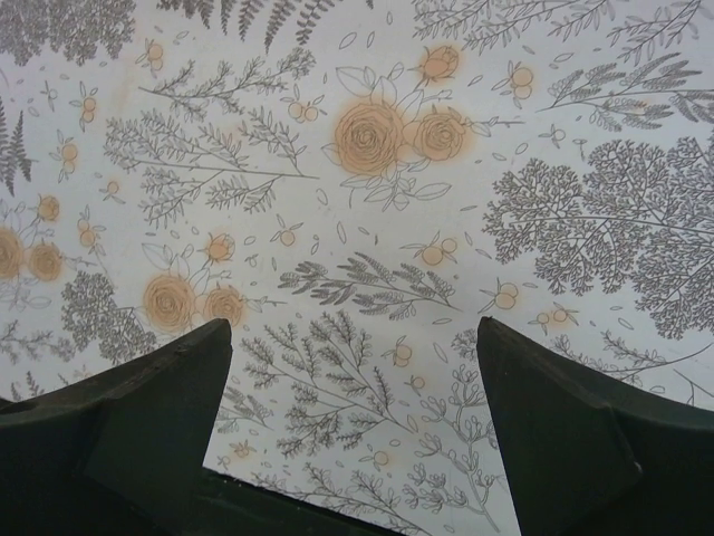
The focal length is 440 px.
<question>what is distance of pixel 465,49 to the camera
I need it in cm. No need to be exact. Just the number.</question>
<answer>24</answer>
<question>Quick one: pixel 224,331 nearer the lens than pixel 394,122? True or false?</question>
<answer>true</answer>
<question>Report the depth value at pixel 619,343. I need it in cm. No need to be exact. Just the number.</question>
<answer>23</answer>
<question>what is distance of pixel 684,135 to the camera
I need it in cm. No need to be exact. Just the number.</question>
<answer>22</answer>
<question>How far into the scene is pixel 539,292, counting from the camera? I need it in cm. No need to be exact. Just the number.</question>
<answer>24</answer>
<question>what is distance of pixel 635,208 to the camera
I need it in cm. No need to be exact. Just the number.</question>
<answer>23</answer>
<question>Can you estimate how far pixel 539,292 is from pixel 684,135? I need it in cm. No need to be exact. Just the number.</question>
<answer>10</answer>
